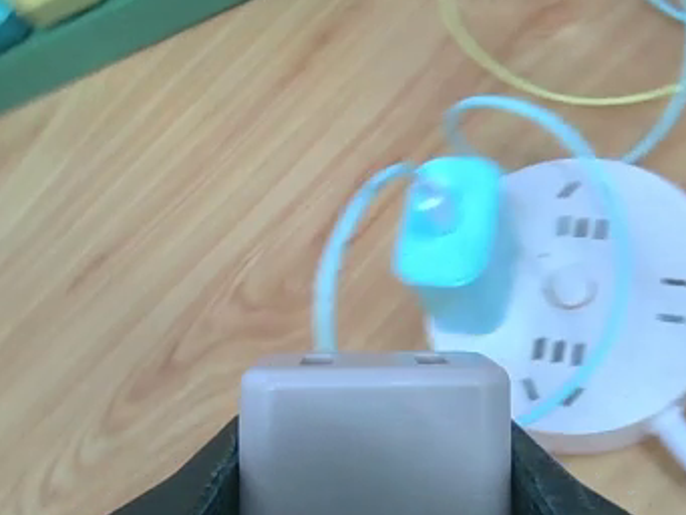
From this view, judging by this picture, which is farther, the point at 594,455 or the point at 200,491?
the point at 594,455

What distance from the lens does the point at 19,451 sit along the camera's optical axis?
1.093ft

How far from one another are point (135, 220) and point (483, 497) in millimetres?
290

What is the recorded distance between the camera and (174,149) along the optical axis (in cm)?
37.9

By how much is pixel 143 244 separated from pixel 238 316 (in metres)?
0.064

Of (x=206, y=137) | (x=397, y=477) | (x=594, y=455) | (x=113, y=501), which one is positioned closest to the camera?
(x=397, y=477)

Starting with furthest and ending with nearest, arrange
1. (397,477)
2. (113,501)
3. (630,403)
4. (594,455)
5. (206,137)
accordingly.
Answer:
(206,137) > (113,501) > (594,455) > (630,403) > (397,477)

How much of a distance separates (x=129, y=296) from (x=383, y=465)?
0.264 m

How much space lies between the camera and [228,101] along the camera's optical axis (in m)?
0.381

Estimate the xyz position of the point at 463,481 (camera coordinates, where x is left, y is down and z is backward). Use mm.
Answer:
(-17, 31, -106)

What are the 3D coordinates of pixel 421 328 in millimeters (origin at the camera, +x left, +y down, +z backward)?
(-30, 28, -300)

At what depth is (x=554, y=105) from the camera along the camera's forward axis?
1.062ft

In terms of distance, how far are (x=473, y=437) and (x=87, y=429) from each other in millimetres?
258

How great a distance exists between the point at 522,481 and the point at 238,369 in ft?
0.708

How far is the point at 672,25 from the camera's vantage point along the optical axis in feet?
1.060

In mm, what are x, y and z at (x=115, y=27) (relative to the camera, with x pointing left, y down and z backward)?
(110, -110, -398)

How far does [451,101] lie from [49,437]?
0.222 metres

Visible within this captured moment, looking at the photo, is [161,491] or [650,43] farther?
[650,43]

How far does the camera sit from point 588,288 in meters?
0.255

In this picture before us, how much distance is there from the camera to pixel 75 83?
16.52 inches

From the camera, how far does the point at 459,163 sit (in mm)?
242

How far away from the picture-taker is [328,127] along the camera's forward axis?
35.6 centimetres
